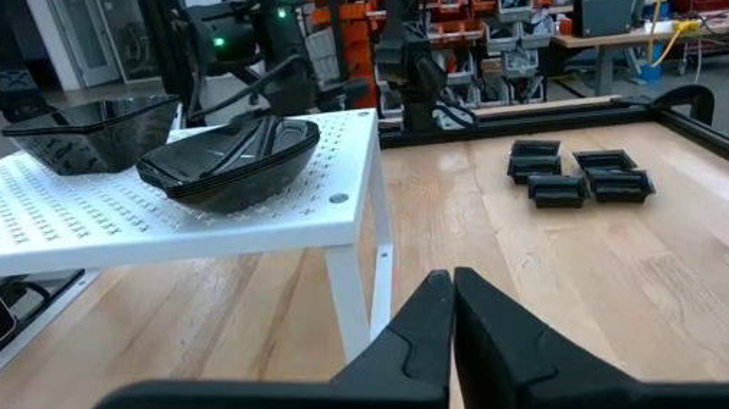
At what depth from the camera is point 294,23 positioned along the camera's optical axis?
566mm

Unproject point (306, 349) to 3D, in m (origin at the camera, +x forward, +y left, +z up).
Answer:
(0.343, 0.042, -0.105)

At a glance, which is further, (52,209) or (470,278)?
(52,209)

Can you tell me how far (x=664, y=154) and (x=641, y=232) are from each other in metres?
0.221

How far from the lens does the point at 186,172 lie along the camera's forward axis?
218 millimetres

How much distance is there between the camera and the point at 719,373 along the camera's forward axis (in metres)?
0.260

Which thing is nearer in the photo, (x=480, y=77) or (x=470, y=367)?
(x=470, y=367)

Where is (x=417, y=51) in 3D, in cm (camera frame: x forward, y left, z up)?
(67.7, -7.7, 22.3)

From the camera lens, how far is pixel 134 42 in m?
4.242

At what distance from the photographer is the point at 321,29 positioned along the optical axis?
9.298 feet

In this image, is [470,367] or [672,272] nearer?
[470,367]

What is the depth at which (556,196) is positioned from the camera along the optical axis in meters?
0.483

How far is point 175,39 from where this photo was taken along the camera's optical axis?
27.98 inches

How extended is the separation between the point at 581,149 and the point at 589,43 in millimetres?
1760

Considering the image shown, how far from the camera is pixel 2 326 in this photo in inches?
16.19

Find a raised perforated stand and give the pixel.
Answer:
[156,198]

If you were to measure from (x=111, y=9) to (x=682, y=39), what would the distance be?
4302mm

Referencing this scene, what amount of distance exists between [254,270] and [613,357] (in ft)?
1.052
